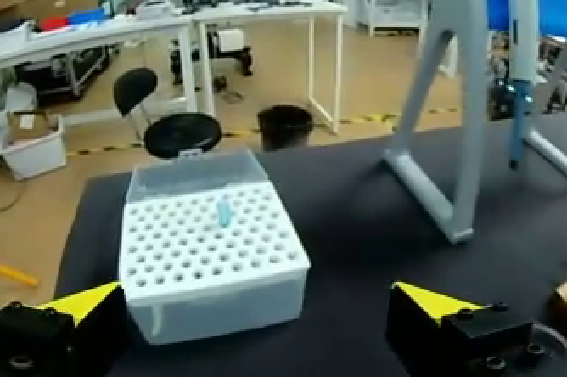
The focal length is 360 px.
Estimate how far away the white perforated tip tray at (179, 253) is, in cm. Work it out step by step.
Actual size ≈ 12.9 cm
Edge pixels: (119, 257), (293, 228)
Size in the image = √((293 − 119)² + (257 − 228)²) = 176 px
Depth = focal length × actual size / size in the image = 360 × 12.9 / 176 = 26.4 cm
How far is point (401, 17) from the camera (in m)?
4.25
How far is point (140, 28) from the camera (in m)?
1.53
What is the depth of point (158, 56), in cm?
371.7
